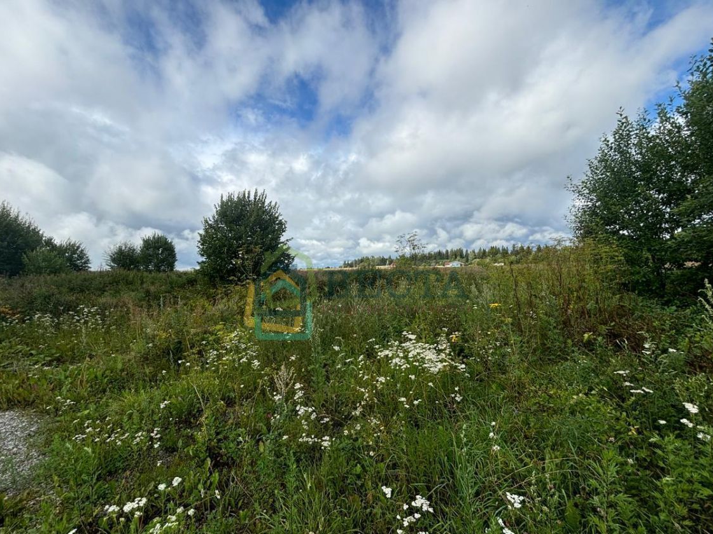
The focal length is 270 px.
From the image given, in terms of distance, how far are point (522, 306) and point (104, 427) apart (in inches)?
226

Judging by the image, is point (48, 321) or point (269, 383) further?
point (48, 321)

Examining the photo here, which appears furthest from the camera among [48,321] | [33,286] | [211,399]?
[33,286]

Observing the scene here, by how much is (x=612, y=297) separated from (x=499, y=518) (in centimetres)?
455

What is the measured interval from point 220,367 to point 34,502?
1911 mm

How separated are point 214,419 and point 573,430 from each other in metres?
3.23

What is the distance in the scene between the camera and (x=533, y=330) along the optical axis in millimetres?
3795

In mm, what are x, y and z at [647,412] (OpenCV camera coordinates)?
(2219, 1122, 2090)

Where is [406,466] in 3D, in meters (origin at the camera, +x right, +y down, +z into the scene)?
(0.39, 1.59, 2.12)

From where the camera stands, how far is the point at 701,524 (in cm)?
139

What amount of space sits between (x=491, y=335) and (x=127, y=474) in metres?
4.09

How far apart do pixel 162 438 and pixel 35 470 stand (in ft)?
2.99

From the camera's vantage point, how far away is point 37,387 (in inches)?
143

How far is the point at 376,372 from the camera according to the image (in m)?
3.39

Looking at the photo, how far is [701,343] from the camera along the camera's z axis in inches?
95.9

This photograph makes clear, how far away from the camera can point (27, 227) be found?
17.9 metres

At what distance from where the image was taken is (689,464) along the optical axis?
1.48m

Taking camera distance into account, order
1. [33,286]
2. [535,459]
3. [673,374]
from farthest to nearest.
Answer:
[33,286], [673,374], [535,459]

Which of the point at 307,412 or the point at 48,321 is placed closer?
the point at 307,412

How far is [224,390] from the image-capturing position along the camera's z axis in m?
3.32

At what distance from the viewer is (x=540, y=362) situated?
3274mm

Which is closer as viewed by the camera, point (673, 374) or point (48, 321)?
point (673, 374)

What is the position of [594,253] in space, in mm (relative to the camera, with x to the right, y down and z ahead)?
(4623, -254, 5317)
